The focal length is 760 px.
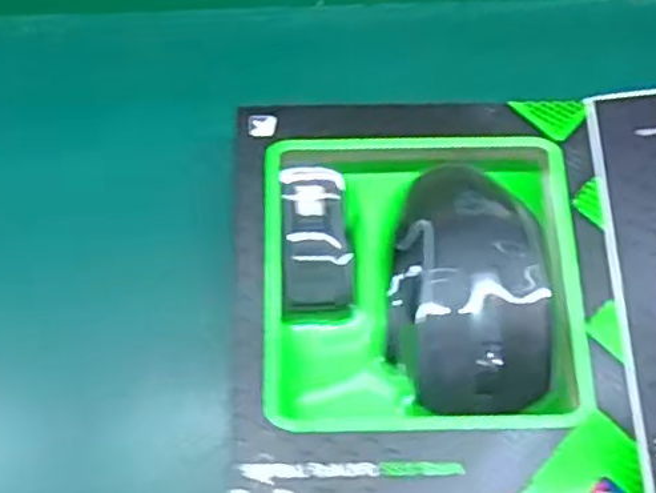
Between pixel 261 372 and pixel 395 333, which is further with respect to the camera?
pixel 395 333

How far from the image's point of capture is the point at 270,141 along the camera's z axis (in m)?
0.331

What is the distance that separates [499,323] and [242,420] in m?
0.113

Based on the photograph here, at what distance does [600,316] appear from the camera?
0.308 meters

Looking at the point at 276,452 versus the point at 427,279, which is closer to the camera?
the point at 276,452

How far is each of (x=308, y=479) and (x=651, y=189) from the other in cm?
18.5

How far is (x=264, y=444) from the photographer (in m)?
0.290

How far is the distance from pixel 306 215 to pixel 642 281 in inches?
5.60

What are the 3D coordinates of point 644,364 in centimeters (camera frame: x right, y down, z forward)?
(12.4, 4.6, 29.9)

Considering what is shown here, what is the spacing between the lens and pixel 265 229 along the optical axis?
318 millimetres

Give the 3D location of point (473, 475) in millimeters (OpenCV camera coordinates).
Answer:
(55, 87, 288)

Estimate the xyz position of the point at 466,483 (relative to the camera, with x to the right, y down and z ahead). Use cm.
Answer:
(5.2, 8.9, 28.7)

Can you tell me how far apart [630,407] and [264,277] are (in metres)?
0.152

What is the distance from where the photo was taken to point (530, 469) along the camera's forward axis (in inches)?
11.42

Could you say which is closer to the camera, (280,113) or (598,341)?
(598,341)

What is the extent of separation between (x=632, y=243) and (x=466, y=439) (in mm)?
107

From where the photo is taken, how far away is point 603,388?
0.300m

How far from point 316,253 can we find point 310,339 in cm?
4.0

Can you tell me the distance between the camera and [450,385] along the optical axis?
1.052 ft

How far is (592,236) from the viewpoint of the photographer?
1.056ft

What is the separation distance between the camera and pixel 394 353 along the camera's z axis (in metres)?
0.337
